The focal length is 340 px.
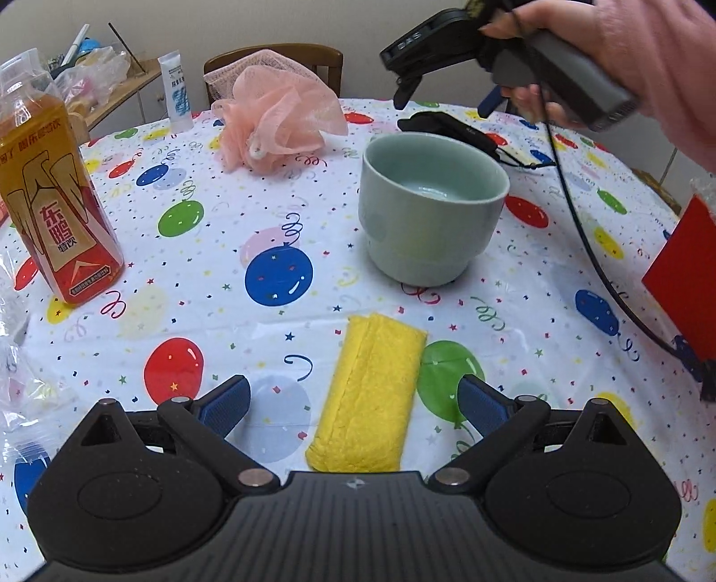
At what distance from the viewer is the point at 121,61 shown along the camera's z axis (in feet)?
1.54

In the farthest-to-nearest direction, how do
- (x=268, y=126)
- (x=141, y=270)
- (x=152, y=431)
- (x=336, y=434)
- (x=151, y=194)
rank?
(x=151, y=194) > (x=268, y=126) > (x=141, y=270) > (x=336, y=434) > (x=152, y=431)

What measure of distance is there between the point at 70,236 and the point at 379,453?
219mm

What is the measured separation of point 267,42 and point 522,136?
0.85m

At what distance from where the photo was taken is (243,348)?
0.17 m

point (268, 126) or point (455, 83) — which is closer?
point (268, 126)

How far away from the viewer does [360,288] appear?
8.12 inches

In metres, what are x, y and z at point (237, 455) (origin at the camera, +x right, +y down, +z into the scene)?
(-0.026, 0.034, 0.065)

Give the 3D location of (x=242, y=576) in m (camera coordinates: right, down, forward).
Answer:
(-0.016, 0.039, 0.033)

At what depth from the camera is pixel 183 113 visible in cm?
35.6

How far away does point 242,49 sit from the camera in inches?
30.33

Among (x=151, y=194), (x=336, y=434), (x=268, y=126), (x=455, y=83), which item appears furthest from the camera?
(x=455, y=83)

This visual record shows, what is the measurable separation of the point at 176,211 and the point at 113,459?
25.6cm

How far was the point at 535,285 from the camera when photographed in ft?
0.71

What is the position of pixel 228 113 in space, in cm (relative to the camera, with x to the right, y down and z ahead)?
(-11.5, -16.7, 25.6)

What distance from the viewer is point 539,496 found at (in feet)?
0.15

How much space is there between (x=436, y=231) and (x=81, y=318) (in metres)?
0.24

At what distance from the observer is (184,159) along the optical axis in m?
0.32

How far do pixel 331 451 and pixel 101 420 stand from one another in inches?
3.56

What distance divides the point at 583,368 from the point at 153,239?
0.32 m

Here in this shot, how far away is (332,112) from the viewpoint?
0.28m

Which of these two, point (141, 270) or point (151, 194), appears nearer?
point (141, 270)

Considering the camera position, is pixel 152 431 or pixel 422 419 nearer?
pixel 152 431
